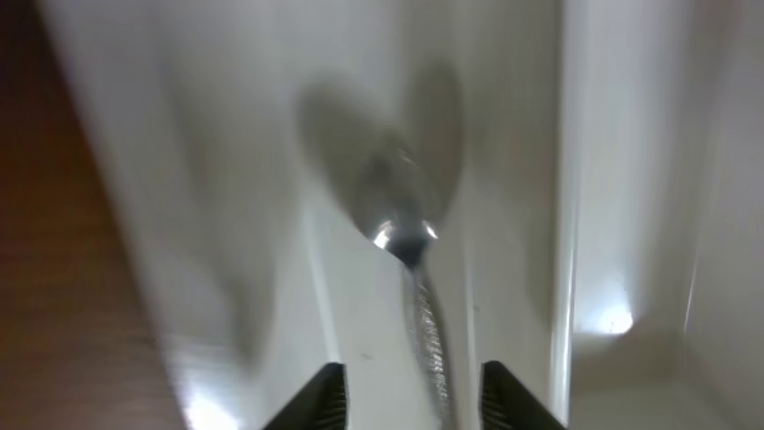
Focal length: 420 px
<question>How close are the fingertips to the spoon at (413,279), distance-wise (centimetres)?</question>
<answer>About 5.6 centimetres.</answer>
